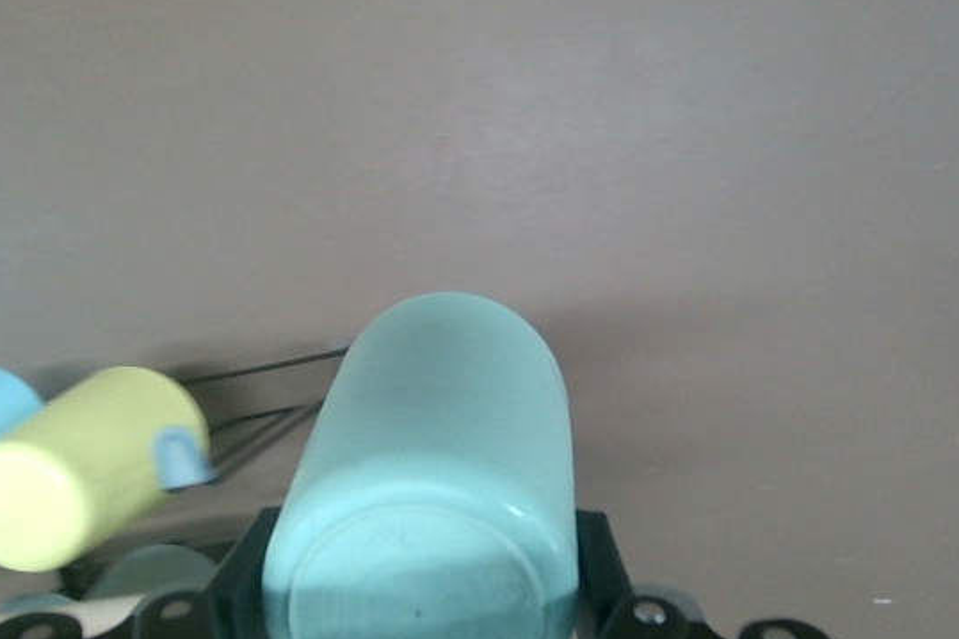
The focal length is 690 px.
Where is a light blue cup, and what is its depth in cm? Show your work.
Location: (420, 558)
Edges: (285, 505), (573, 505)
Size in the image = 573 − 285 = 288 px
Real size ≈ 5.3 cm
Depth = focal length × real size ÷ size in the image = 690 × 5.3 ÷ 288 = 12.7 cm
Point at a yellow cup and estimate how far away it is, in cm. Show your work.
Location: (54, 490)
Edges: (41, 412), (119, 527)
Size in the image = √((119 − 41)² + (527 − 412)²) = 139 px
Real size ≈ 6.2 cm
Depth = focal length × real size ÷ size in the image = 690 × 6.2 ÷ 139 = 30.8 cm
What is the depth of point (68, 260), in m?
0.432
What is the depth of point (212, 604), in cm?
11.7
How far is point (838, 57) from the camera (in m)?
0.384
